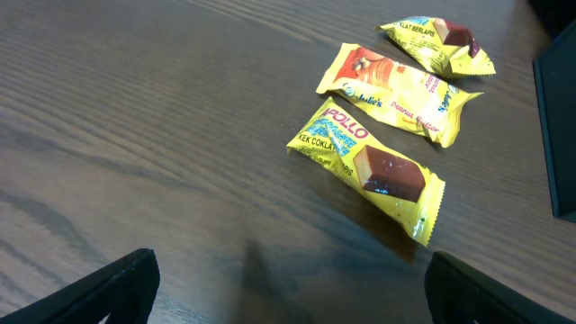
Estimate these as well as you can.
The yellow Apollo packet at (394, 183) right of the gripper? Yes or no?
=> Yes.
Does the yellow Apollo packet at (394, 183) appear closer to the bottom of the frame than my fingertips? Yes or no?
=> No.
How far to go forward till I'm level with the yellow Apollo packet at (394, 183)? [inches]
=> 3.6 in in the pointing direction.
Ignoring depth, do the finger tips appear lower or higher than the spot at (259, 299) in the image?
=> The finger tips are higher in the image.
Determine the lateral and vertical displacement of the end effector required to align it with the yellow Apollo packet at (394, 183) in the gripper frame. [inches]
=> Move 2.7 in to the right and 0.9 in down.
